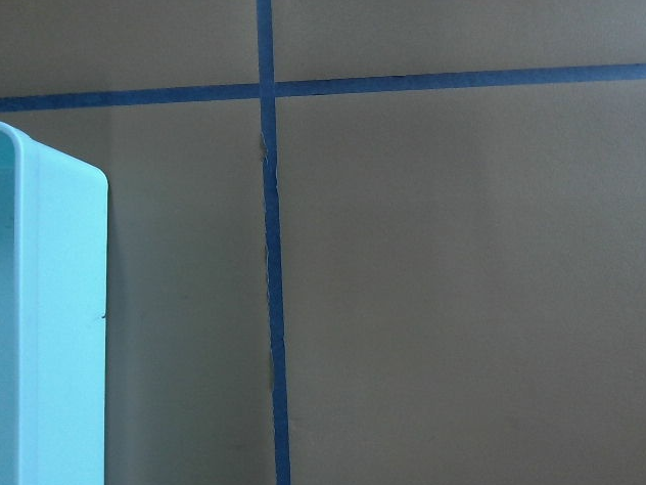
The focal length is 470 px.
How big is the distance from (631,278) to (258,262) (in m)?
0.25

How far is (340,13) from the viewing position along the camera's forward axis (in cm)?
32.1

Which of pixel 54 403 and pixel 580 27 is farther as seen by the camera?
pixel 580 27

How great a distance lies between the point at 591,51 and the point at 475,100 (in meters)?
0.08

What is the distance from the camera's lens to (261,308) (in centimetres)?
32.8

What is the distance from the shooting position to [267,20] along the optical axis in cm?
32.3

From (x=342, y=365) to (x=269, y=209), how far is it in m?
0.12

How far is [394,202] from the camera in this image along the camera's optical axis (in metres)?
0.32

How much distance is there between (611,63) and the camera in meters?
0.32

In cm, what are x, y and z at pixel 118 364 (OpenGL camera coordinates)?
(-14.3, -8.6, -33.2)

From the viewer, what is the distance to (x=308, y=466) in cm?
32.9

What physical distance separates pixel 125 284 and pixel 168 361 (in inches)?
2.41

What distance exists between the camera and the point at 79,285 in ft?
0.91

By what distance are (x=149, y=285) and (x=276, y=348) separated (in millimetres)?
98

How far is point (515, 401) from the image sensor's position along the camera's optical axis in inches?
12.70

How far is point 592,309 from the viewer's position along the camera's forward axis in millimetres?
320

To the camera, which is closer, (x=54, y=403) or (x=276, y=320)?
(x=54, y=403)

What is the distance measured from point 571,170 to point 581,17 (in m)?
0.10

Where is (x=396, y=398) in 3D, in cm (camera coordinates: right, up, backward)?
(5.0, -10.7, -32.6)

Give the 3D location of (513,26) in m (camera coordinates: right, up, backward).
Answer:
(0.129, 0.146, -0.318)

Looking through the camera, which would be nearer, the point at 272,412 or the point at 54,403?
the point at 54,403
